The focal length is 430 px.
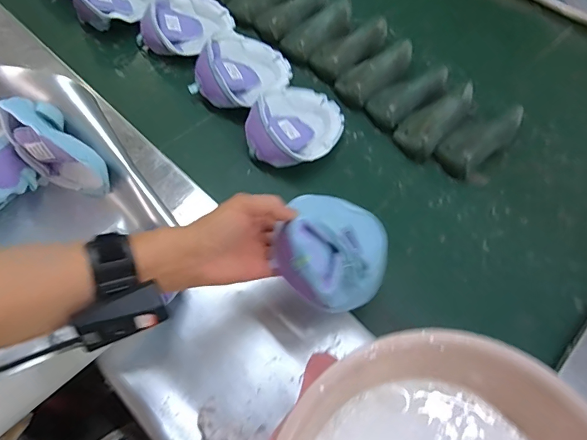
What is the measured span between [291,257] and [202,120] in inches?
15.48

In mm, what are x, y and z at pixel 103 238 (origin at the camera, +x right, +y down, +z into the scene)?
(-163, 16, 370)

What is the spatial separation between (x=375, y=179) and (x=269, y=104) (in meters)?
0.209

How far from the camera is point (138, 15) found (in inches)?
32.33

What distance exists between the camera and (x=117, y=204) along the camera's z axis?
61.7cm

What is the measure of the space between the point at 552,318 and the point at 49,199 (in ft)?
2.255

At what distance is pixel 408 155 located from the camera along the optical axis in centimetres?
70.3

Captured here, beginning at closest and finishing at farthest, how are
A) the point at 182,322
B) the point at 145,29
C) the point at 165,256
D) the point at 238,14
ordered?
the point at 165,256
the point at 182,322
the point at 145,29
the point at 238,14

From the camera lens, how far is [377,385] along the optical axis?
1.409 ft

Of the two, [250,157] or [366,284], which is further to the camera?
[250,157]

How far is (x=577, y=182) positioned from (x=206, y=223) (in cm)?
59.8

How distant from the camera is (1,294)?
314 mm

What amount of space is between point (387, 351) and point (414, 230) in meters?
0.271

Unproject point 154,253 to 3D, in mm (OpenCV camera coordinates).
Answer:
(-122, 30, 379)

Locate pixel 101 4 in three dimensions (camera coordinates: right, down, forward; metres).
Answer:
(-0.357, -0.399, 0.800)

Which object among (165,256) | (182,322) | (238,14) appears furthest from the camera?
(238,14)

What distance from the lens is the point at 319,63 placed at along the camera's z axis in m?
0.775

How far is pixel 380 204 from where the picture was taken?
65.0 centimetres

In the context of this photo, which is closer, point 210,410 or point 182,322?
point 210,410

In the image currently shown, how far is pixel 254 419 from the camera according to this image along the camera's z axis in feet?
1.533

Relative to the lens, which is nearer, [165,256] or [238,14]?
[165,256]

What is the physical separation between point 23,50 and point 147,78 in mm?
242

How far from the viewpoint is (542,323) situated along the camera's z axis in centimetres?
54.7
